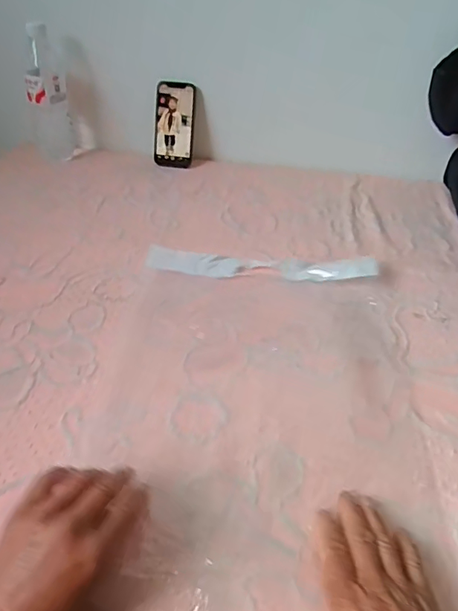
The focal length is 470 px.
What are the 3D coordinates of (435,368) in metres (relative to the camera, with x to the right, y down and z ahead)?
(0.225, 0.069, 0.518)

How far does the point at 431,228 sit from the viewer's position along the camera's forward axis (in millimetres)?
760

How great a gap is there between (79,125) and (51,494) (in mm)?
779

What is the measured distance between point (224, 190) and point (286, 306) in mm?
319

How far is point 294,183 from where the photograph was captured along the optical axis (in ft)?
2.820

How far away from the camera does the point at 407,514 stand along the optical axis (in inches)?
15.30

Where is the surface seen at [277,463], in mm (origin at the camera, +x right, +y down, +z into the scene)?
(43, 140, 422)

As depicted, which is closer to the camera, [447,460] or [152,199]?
[447,460]

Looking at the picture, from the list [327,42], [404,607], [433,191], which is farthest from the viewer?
[327,42]

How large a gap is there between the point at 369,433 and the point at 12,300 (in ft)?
1.425

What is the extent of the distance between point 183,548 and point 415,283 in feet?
1.489

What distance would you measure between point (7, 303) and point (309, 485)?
1.329 feet

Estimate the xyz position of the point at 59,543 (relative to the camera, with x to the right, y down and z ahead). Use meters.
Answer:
(-0.104, 0.146, 0.290)

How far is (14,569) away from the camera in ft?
0.940

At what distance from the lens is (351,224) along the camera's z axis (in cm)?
76.0

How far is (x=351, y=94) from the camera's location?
1026mm

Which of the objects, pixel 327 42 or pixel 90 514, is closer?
pixel 90 514

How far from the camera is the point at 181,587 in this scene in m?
0.337

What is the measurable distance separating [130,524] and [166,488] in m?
0.066

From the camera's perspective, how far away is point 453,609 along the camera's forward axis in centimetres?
33.3

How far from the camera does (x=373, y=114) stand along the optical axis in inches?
40.71

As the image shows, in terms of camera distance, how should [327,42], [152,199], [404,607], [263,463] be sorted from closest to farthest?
[404,607], [263,463], [152,199], [327,42]

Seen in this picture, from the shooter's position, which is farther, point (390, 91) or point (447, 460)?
point (390, 91)
